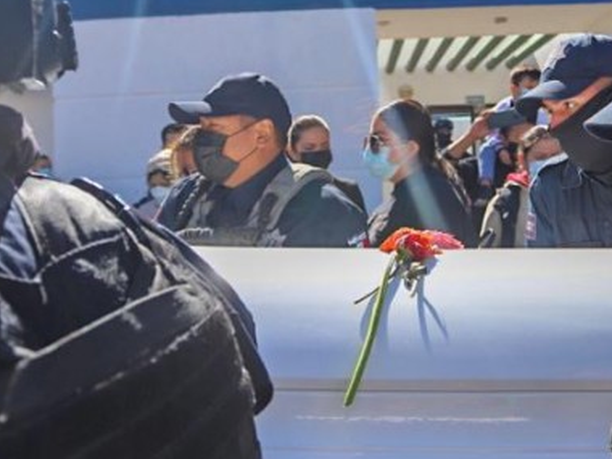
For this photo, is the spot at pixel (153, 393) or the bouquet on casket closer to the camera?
spot at pixel (153, 393)

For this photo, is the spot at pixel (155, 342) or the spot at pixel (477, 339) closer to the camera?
spot at pixel (155, 342)

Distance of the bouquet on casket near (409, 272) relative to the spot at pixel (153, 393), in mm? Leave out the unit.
561

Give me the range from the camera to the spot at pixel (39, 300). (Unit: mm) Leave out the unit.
828

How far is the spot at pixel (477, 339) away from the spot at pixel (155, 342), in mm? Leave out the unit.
501

